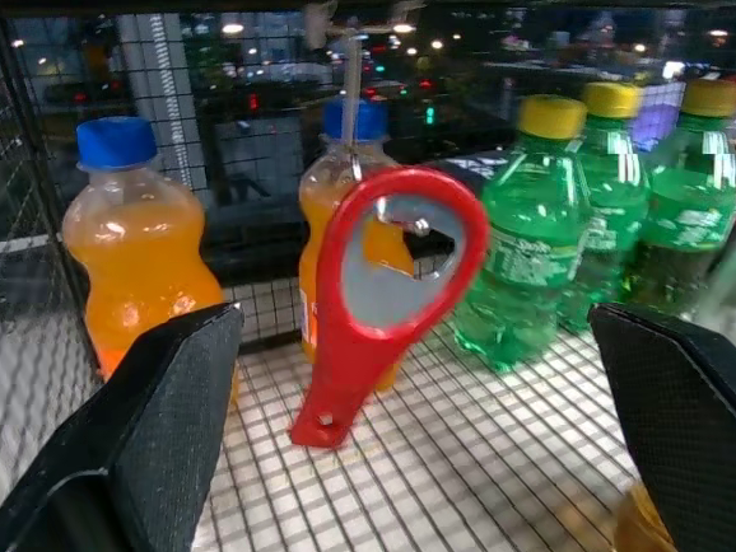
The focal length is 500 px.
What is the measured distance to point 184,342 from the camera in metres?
0.074

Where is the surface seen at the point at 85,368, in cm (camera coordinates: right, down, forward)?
(-16.9, 5.5, 29.8)

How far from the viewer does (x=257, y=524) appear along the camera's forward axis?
0.224 m

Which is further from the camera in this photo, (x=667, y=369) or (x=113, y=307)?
(x=113, y=307)

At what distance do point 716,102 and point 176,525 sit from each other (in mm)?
357

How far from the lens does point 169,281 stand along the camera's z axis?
0.746ft

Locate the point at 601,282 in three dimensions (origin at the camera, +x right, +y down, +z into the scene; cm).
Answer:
(15.9, 0.5, 33.7)

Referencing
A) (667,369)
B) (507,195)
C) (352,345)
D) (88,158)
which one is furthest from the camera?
(507,195)

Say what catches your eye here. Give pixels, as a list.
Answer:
- red bottle opener (386, 295)

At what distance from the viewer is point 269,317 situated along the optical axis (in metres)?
0.361

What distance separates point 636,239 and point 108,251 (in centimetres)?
31.0

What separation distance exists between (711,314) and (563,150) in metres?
0.142

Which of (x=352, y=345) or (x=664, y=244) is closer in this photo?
(x=352, y=345)

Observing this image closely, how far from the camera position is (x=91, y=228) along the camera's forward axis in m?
0.211

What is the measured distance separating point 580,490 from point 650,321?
194 millimetres

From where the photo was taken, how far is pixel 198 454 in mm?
76

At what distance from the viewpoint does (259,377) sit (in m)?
0.313

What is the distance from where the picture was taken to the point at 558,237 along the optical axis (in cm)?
27.1
